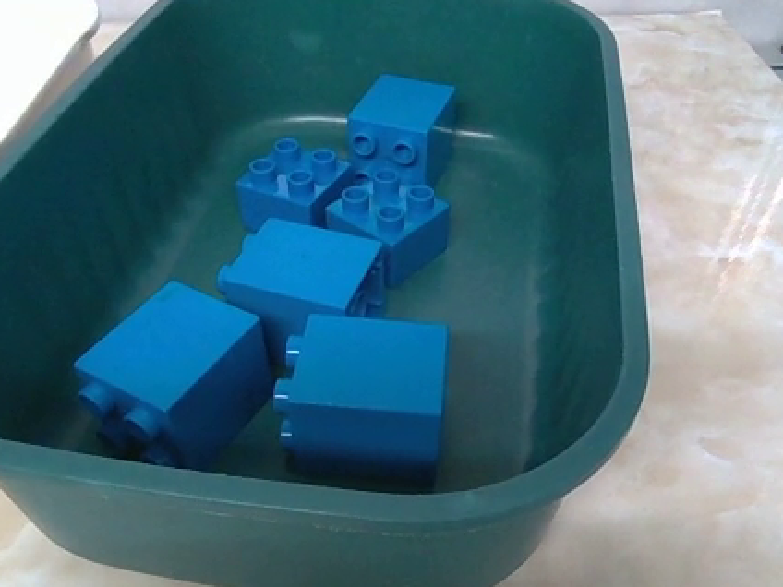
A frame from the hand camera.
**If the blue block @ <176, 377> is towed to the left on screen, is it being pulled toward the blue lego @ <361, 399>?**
no

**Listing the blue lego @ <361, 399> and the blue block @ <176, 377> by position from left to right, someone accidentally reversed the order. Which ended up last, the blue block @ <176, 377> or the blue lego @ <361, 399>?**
the blue block

